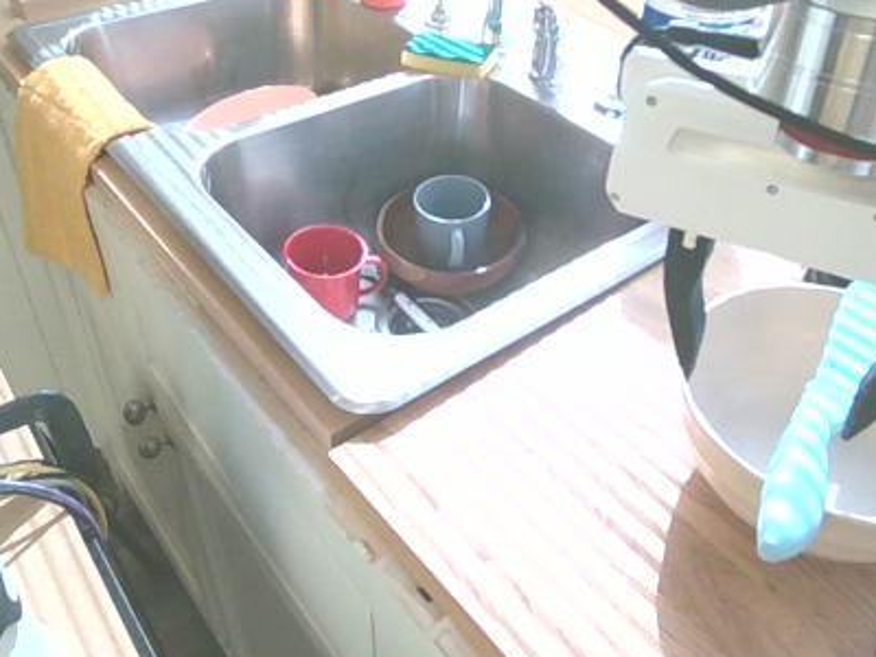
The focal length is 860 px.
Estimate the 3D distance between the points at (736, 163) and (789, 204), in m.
0.029
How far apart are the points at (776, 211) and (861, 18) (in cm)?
10.4
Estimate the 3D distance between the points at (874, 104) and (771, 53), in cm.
4.5
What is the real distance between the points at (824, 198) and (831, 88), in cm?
6.5
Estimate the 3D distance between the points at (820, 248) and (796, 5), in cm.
11.5
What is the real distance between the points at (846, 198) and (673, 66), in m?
0.092
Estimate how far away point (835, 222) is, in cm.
37.1
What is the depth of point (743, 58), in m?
0.374
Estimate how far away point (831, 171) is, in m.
0.364
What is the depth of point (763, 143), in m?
0.375
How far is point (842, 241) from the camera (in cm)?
37.3
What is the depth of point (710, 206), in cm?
40.0
